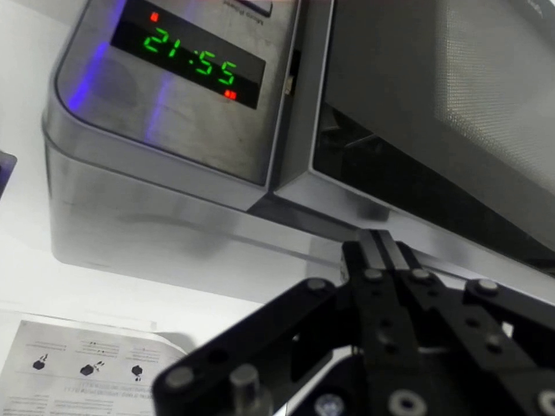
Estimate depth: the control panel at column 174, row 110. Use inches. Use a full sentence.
The control panel at column 174, row 110 has a depth from the camera of 5.6 inches.

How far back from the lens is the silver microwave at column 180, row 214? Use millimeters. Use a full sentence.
Measured from the camera, the silver microwave at column 180, row 214 is 185 millimeters away.

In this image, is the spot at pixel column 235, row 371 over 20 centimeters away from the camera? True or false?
false

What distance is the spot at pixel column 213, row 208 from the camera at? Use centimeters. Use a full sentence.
The range from the camera to the spot at pixel column 213, row 208 is 17.4 centimeters.

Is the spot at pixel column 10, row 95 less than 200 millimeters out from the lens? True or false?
false

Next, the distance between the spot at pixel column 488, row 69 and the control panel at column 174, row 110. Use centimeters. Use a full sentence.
The segment joining the spot at pixel column 488, row 69 and the control panel at column 174, row 110 has a length of 18.3 centimeters.

